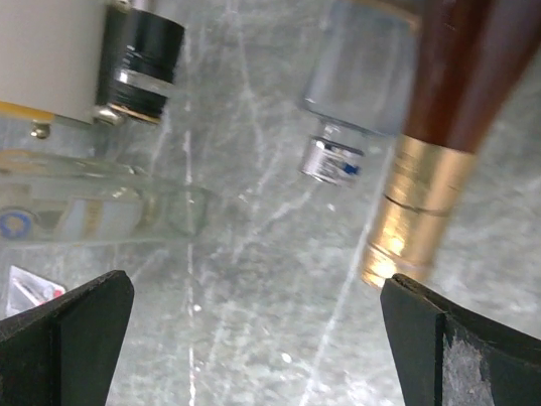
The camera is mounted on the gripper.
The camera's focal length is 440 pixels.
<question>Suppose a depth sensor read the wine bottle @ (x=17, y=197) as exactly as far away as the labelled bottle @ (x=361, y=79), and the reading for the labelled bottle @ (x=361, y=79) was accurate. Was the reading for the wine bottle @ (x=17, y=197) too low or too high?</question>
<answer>too low</answer>
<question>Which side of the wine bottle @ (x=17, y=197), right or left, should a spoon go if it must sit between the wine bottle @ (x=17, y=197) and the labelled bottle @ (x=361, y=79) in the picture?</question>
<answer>right</answer>
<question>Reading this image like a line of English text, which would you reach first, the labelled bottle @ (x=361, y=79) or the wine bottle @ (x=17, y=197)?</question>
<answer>the wine bottle</answer>
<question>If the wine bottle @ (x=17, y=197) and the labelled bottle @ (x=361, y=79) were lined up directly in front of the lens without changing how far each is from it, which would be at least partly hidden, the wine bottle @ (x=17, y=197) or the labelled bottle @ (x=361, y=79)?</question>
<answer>the wine bottle</answer>
